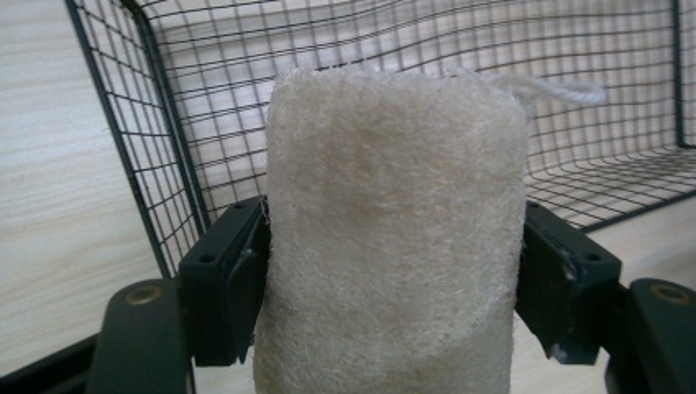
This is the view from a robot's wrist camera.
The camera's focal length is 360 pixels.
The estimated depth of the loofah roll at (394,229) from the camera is 71 mm.
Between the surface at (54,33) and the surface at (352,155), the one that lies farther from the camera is the surface at (54,33).
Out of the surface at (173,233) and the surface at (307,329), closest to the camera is the surface at (307,329).
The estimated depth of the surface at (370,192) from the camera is 70 mm.
